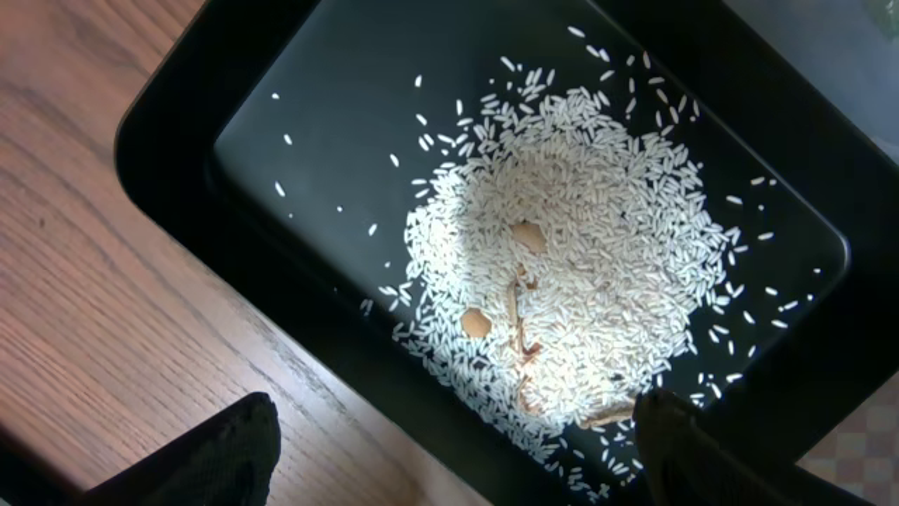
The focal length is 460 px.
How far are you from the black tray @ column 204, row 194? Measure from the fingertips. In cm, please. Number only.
16.5
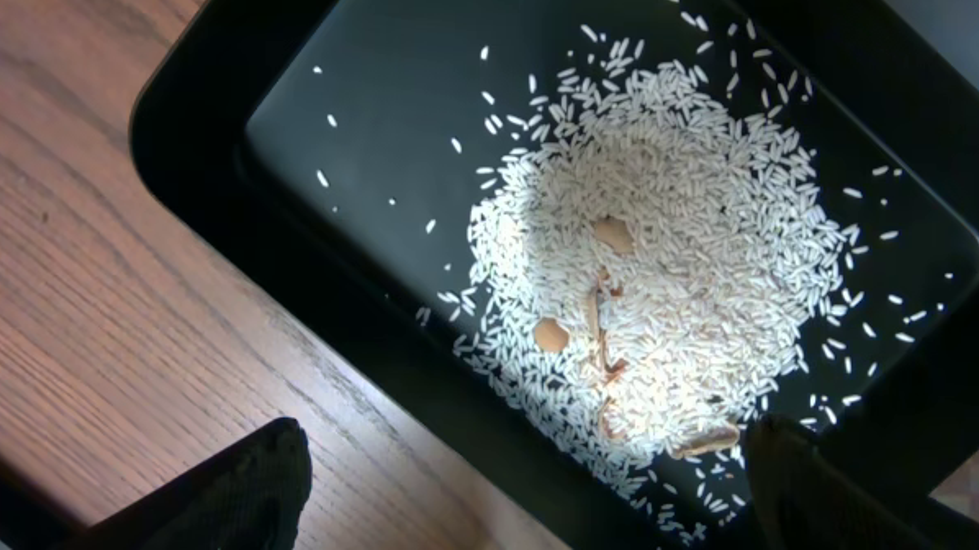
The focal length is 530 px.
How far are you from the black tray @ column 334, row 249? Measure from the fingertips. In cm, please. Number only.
13.8
